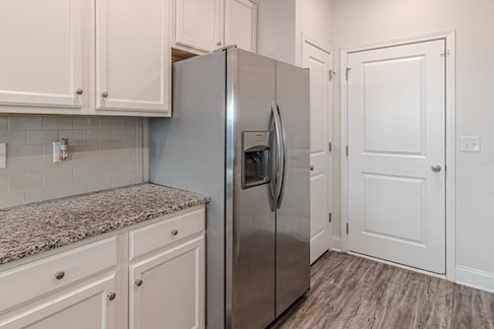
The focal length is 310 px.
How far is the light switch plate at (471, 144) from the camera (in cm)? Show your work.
Edge pixels: (459, 144), (480, 144)
True size: about 16.9 cm
Size in the image = 480 - 459 = 21 px
Distance = focal length * true size / size in the image = 310 * 16.9 / 21 = 249.5 cm
